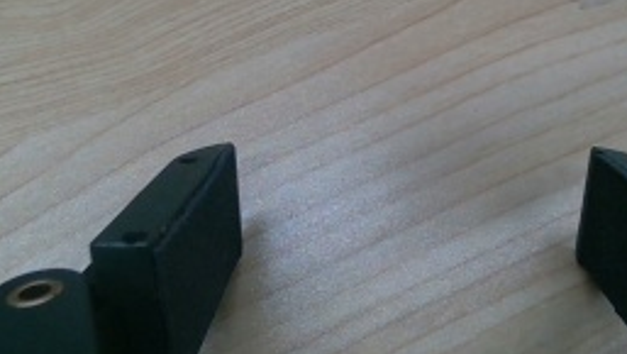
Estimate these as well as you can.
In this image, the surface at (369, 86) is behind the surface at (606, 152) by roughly 0.05 metres.
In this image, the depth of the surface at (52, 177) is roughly 0.12 metres.
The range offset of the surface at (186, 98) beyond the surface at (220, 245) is 0.04 metres.
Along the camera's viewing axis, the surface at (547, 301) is 0.10 metres out.
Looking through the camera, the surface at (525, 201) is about 0.11 metres away.
